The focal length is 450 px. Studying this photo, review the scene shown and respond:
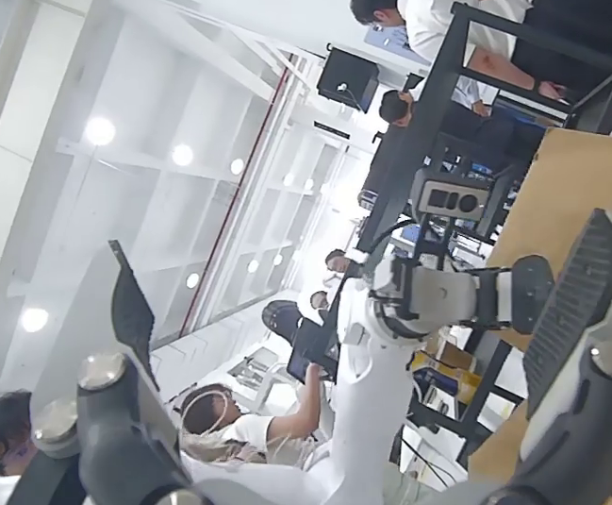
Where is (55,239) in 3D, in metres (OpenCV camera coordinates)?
(-2.274, -0.113, 4.469)

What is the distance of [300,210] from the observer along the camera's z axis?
6687 millimetres

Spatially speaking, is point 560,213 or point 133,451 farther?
point 560,213

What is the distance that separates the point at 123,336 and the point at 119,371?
15 millimetres

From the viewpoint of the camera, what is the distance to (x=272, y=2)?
11.737 feet

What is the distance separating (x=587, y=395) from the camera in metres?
0.068

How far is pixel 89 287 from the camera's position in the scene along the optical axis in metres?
0.107

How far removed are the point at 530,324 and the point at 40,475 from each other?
1.033 feet

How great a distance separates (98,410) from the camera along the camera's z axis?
0.080m

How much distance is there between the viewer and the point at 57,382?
0.091 meters

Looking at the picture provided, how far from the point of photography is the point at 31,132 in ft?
12.491

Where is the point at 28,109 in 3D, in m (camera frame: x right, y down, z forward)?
(-2.227, -1.125, 3.795)

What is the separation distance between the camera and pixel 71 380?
0.296 ft

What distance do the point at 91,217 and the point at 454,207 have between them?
4824 mm

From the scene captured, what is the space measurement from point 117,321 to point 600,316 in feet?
0.301

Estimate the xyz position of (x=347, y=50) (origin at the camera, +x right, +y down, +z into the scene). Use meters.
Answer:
(0.305, -1.573, 3.451)

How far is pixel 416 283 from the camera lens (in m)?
0.355

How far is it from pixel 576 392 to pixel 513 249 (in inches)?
16.12

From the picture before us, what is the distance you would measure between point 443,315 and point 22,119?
435.1cm
